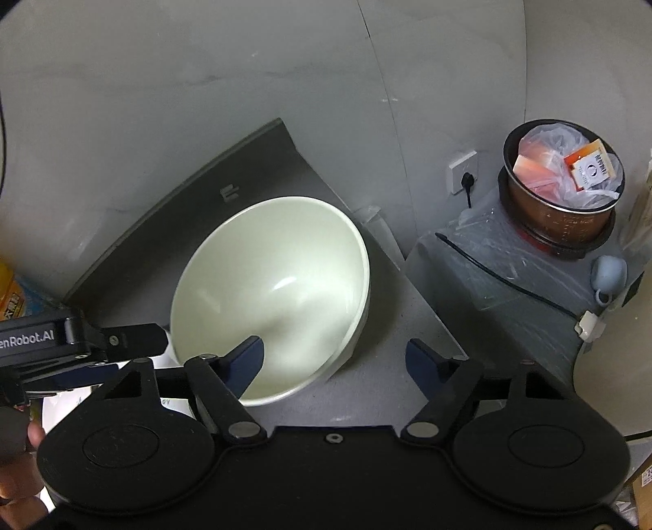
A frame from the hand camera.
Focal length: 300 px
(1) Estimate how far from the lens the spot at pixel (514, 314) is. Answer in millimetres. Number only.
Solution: 398
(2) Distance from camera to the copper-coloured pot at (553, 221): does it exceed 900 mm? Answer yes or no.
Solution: no
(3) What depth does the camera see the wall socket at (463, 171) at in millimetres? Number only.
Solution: 580
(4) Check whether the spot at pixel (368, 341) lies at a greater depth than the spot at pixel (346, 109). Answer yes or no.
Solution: no
